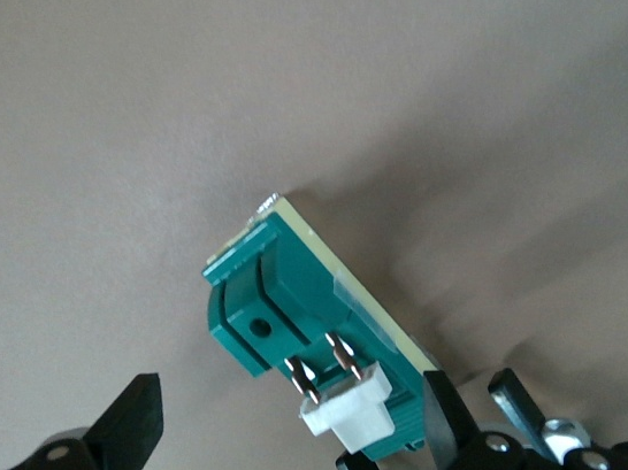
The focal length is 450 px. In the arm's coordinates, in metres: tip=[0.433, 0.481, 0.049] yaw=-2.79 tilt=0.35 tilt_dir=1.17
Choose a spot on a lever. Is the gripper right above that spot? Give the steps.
Lever: pixel (353, 411)
Going straight down, the gripper lands at: (302, 357)
Offset right in the image: about 0.022 m
Offset up in the image: about -0.019 m
Image right, in the arm's axes = (cos(yaw), sin(yaw)) = (cos(-2.79), sin(-2.79)) = (-0.939, -0.344)
Image up, in the arm's axes = (-sin(yaw), cos(yaw)) = (0.344, -0.939)
Move = offset right * image right + offset up * image up = 0.022 * (-0.939, -0.344) + (-0.019) * (0.344, -0.939) = (-0.027, 0.010) m
Goal = tip + move = (0.433, 0.481) + (-0.027, 0.010) = (0.406, 0.491) m
Length of the move = sqrt((-0.027)^2 + 0.010^2) = 0.029 m
Lined up (within 0.02 m)? 0.029 >= 0.02, so no
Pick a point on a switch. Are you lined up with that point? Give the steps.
Switch: pixel (297, 307)
Going straight down, the gripper lands at: (302, 357)
Offset right in the image: about 0.001 m
Offset up in the image: about 0.028 m
Image right, in the arm's axes = (cos(yaw), sin(yaw)) = (cos(-2.79), sin(-2.79)) = (-0.939, -0.344)
Image up, in the arm's axes = (-sin(yaw), cos(yaw)) = (0.344, -0.939)
Move = offset right * image right + offset up * image up = 0.001 * (-0.939, -0.344) + 0.028 * (0.344, -0.939) = (0.009, -0.027) m
Goal = tip + move = (0.433, 0.481) + (0.009, -0.027) = (0.442, 0.454) m
Length of the move = sqrt(0.009^2 + (-0.027)^2) = 0.028 m
Lined up (within 0.02 m)? 0.028 >= 0.02, so no
